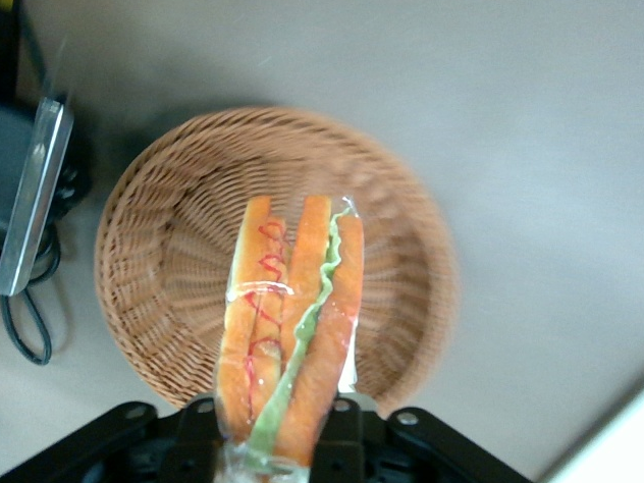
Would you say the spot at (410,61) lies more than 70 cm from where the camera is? Nope
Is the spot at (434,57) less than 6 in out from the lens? Nope
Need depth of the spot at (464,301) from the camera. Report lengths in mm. 368 mm
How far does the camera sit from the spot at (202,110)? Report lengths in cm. 33.2 cm
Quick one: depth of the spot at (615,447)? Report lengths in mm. 404 mm
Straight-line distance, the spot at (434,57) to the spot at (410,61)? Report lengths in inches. 0.7 in
